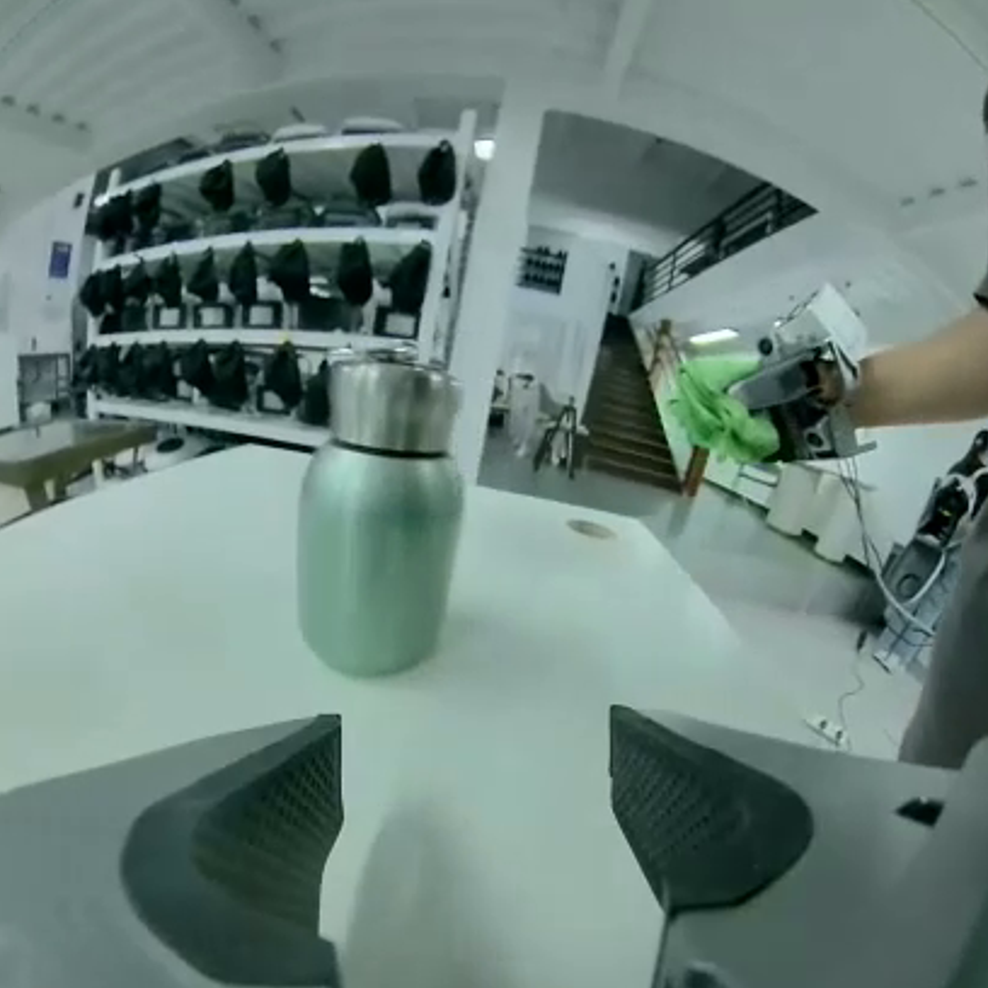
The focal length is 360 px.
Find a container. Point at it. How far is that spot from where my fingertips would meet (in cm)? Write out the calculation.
Where the fingertips would meet: at (497, 704), depth: about 11.0 cm
Container: at (376, 512), depth: about 13.9 cm
Forward = object depth - fingertip depth = 13.9 - 11.0 = 2.9 cm
Right of the fingertips: about -4.5 cm
Down from the fingertips: about -6.3 cm
Total distance = sqrt(forward^2 + right^2 + down^2) = sqrt(2.9^2 + (-4.5)^2 + (-6.3)^2) = 8.3 cm
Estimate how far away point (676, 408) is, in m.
0.281
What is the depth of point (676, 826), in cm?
6.2
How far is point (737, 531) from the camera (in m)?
2.826
